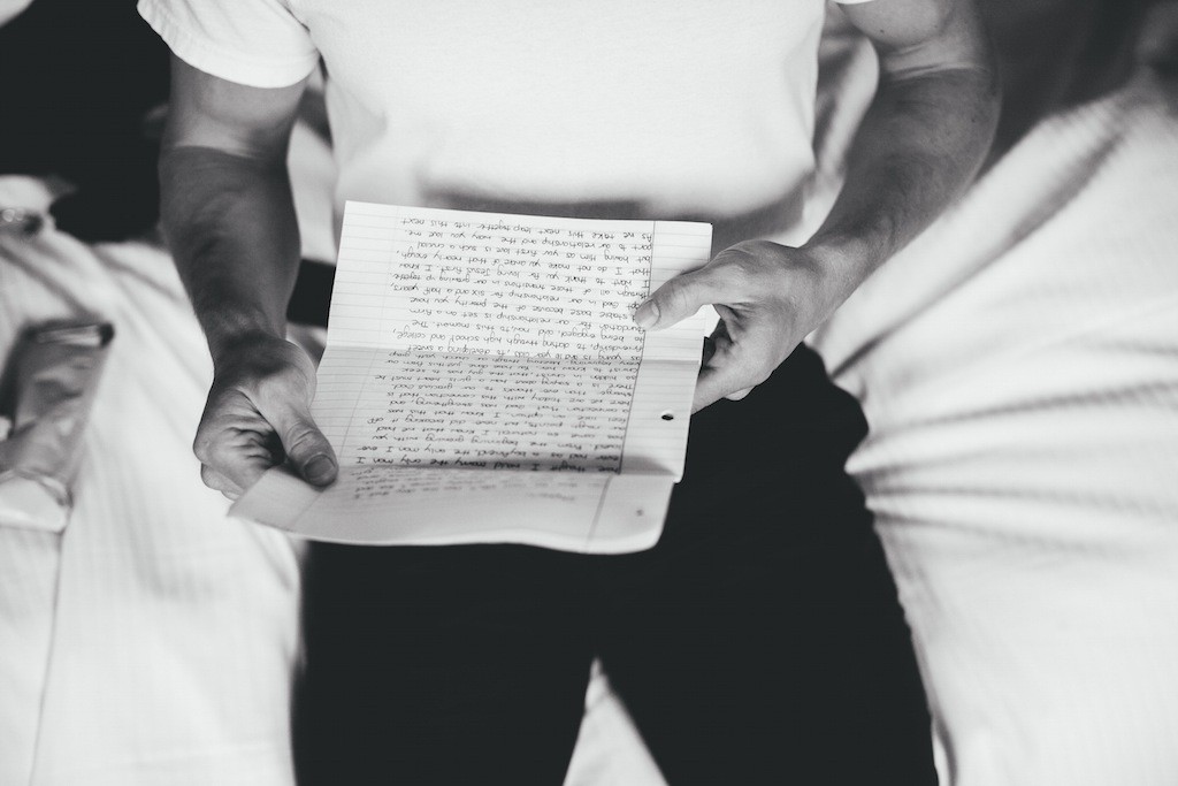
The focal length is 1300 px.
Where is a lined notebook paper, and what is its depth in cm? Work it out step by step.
Location: (497, 383)
Edges: (232, 510), (705, 315)
Size in pixels = √((705 − 232)² + (510 − 315)²) = 512 px
True size ≈ 28.0 cm
Depth = focal length × true size ÷ size in pixels = 1300 × 28.0 ÷ 512 = 71.1 cm
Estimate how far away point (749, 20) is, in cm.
75.9
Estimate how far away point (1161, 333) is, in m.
0.869
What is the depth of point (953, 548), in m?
0.881
